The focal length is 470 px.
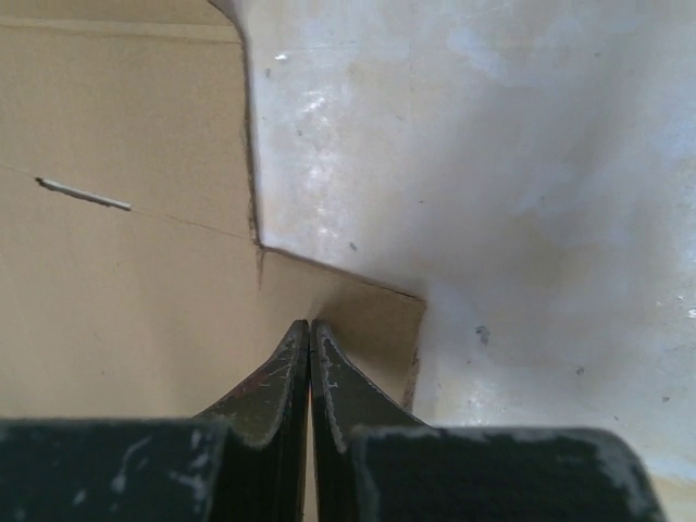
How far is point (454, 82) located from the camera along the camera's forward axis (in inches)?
4.22

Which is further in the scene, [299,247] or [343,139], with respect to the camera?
[299,247]

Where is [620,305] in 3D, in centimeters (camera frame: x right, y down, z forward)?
(6.4, 1.0, 11.3)

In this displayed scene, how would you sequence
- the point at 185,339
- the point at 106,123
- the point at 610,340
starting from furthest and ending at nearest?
the point at 185,339
the point at 106,123
the point at 610,340

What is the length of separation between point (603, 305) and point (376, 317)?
6.1cm

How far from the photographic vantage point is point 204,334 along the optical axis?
0.20m

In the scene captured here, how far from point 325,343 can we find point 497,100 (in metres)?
0.07

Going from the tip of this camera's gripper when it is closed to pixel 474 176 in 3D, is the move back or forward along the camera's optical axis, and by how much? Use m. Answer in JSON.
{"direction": "back", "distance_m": 0.034}

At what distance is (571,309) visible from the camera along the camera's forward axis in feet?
0.39

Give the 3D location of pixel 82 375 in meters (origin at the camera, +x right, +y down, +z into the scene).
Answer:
(-0.161, 0.070, 0.275)

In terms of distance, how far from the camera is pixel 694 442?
4.72 inches

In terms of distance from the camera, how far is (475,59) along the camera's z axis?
103mm

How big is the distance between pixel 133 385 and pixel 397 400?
163 millimetres

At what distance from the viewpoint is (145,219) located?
0.585 ft

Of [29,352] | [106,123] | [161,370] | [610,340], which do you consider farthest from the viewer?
[29,352]

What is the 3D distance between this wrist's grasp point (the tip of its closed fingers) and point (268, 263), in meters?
0.03

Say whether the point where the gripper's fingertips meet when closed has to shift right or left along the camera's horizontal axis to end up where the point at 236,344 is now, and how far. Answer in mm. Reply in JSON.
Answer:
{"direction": "left", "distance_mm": 33}

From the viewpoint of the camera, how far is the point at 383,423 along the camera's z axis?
2.96 inches

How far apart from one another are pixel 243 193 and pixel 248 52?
42mm

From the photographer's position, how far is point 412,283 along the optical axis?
0.447 feet

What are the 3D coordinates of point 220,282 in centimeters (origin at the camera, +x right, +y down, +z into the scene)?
(-4.8, 0.8, 17.4)

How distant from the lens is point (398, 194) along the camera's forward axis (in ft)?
0.41

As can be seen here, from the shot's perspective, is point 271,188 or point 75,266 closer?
point 271,188

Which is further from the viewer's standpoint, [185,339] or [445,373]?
[185,339]

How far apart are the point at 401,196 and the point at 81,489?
0.348 feet

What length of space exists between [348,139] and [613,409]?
99mm

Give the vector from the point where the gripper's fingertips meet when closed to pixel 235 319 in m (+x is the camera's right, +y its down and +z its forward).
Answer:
(-0.032, 0.001, 0.032)
